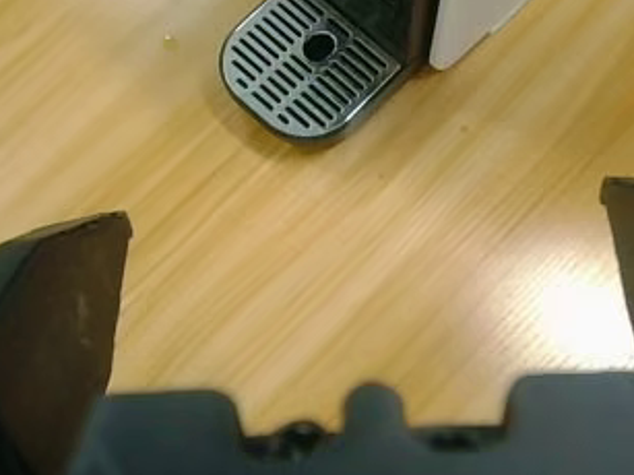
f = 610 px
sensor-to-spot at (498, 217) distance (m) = 0.332
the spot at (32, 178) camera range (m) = 0.352
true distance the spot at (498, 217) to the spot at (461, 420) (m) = 0.111
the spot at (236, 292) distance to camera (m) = 0.329
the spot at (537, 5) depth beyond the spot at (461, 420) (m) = 0.064
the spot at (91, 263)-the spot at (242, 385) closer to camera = spot at (91, 263)
